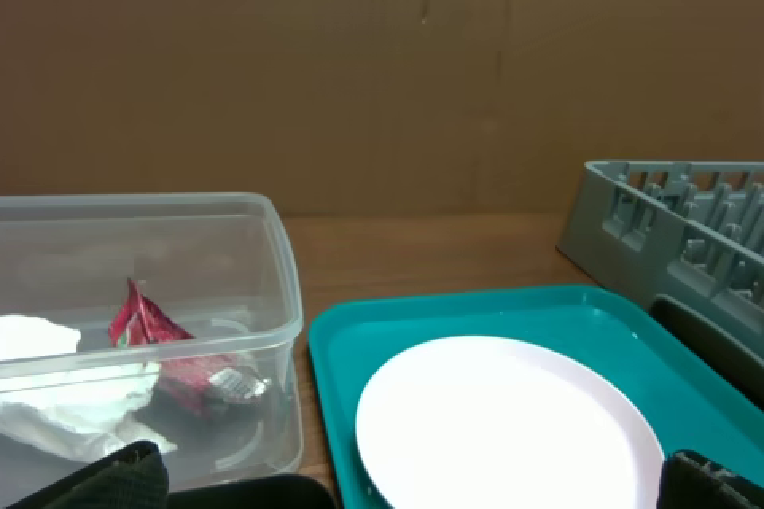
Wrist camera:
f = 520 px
From the end effector fingertips to the red wrapper it is 17 centimetres.
The teal tray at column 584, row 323 lies ahead of the gripper tips, along the gripper axis, by 34 centimetres.
Lining my fingers up with the white napkin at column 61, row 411 takes a sideways move of 19 centimetres left.
Measured against the claw, the teal tray lies right.
From the fingertips, the distance to the round white plate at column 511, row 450 comes to 24 centimetres.
